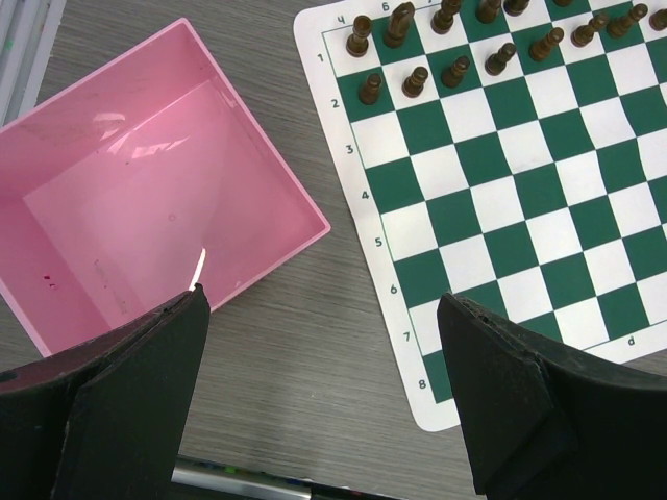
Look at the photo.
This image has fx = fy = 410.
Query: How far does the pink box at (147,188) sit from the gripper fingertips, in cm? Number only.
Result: 21
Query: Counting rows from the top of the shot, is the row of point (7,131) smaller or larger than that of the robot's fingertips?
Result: smaller
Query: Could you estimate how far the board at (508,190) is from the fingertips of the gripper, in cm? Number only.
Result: 23
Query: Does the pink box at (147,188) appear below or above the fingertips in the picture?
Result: above
